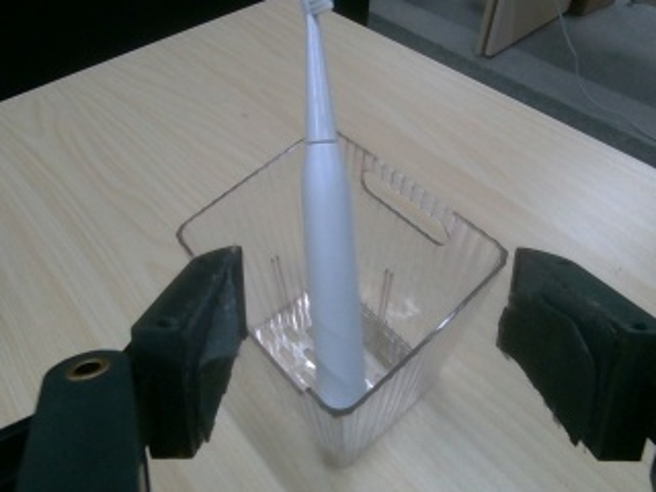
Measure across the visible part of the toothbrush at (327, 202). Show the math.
Physical size ≈ 2.1 cm
Edges: (303, 205), (348, 201)
Size in the image = √((348 - 303)² + (205 - 201)²) = 45 px
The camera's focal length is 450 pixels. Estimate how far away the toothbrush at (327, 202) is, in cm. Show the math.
Depth = focal length × physical size / size in the image = 450 × 2.1 / 45 = 21.0 cm
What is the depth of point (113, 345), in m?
0.273
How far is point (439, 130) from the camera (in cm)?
40.1
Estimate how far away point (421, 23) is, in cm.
188.7
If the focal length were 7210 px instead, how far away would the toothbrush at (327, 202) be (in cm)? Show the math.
Depth = focal length × physical size / size in the image = 7210 × 2.1 / 45 = 336.5 cm
